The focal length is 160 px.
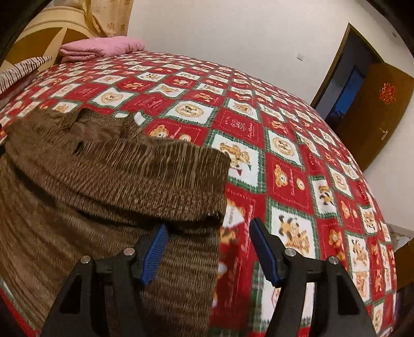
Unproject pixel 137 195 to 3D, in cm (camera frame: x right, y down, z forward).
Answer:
(-6.0, 1.5, 12.4)

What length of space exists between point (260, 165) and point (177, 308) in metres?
0.203

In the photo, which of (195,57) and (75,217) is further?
(195,57)

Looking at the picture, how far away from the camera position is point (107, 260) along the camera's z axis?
6.4cm

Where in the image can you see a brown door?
[375, 111]

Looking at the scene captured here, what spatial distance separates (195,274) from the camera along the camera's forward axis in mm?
100

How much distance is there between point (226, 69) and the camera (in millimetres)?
810

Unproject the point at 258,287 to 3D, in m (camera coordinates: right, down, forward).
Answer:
(0.044, 0.096, 0.111)

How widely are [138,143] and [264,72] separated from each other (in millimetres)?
1969

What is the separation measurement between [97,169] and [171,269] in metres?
0.119

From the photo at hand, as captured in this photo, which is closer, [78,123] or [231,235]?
[231,235]

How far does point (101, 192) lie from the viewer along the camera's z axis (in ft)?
0.390

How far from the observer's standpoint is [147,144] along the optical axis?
17.4 centimetres

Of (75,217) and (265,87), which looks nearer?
(75,217)

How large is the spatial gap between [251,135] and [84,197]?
26.5cm

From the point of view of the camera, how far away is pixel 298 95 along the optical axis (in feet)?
5.400

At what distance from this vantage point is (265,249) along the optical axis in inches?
3.15

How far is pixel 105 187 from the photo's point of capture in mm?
122
